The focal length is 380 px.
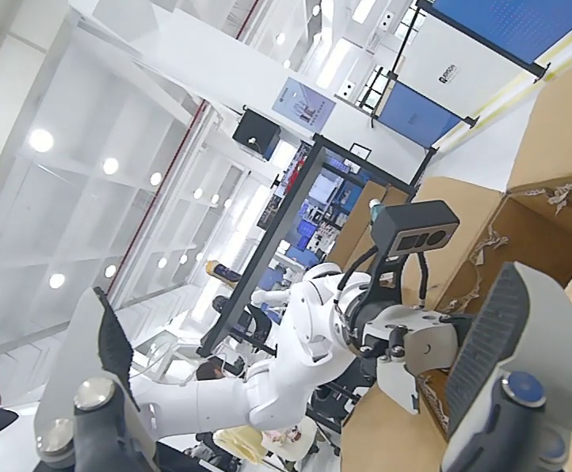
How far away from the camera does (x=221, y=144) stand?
21.242 ft

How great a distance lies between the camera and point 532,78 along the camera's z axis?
9.562ft

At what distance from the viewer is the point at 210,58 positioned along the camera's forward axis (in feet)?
14.929

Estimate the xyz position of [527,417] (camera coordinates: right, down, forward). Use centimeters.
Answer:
(4.3, 3.3, 6.4)

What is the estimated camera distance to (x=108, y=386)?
3.19 inches

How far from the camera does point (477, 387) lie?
0.263 ft

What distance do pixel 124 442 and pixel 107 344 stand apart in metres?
0.035

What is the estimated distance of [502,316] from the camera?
8.3 centimetres

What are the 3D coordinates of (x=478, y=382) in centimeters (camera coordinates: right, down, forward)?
(4.2, 3.3, 8.1)

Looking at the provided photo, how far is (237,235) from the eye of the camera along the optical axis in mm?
6768

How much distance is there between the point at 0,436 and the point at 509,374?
55.1 centimetres

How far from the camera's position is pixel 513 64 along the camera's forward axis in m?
2.983

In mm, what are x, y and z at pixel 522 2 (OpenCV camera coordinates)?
(1524, -1505, 2355)

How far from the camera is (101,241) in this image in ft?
19.199

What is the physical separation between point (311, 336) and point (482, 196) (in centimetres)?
27.8
